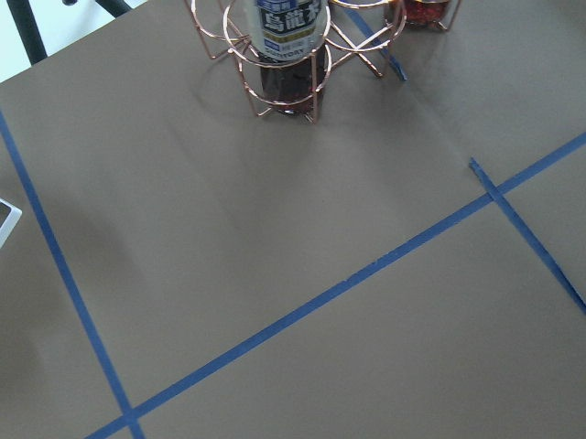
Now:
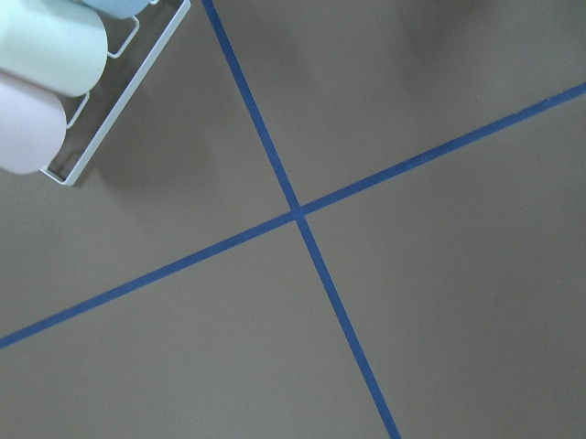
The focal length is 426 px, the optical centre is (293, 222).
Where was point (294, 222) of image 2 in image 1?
[127, 428]
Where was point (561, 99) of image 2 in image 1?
[388, 260]
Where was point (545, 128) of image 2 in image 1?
[376, 292]
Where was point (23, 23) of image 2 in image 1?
out of view
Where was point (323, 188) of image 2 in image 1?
[155, 386]
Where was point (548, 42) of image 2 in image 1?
[365, 205]
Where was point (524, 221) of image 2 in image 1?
[371, 399]
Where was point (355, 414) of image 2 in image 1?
out of view
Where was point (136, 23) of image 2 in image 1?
out of view
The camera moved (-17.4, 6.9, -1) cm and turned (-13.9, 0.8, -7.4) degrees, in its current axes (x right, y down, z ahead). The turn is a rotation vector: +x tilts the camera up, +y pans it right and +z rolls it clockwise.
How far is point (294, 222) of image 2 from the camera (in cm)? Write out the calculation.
Same point in image 1: (127, 428)
Lens distortion: small
Without the rotation = (127, 428) rotated by (13.9, -0.8, 7.4) degrees = (116, 292)
Shift in x = 116 - 294 = -178 px
Pixels from centre = 116 - 293 = -177 px
Depth = (focal length · move right - pixels from centre · move ahead) / shift = (426 · (-17.4) - (-177) · (-1)) / (-178) = (-7412.4 - 177) / (-178) = -7589.4 / (-178) = 42.6 cm
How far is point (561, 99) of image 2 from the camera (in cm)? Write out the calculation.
Same point in image 1: (388, 260)
Lens distortion: small
Without the rotation = (388, 260) rotated by (13.9, -0.8, 7.4) degrees = (383, 168)
Shift in x = 383 - 561 = -178 px
Pixels from centre = 383 - 293 = 90 px
Depth = (focal length · move right - pixels from centre · move ahead) / shift = (426 · (-17.4) - 90 · (-1)) / (-178) = (-7412.4 - (-90)) / (-178) = -7322.4 / (-178) = 41.1 cm
